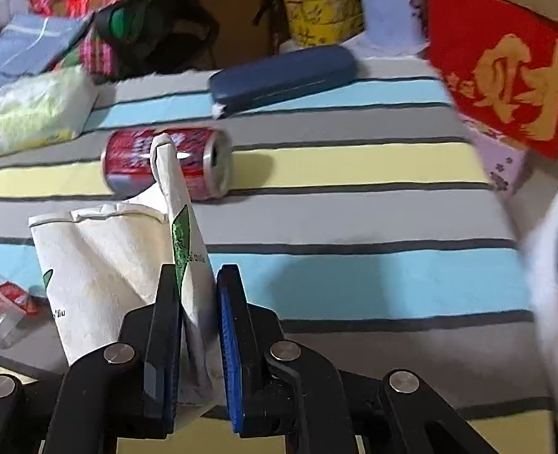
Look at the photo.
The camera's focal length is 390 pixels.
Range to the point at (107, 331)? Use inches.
4.1
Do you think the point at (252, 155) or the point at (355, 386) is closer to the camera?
point at (355, 386)
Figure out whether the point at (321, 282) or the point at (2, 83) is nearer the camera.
point at (321, 282)
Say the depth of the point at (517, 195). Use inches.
33.9
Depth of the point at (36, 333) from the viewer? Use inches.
8.0
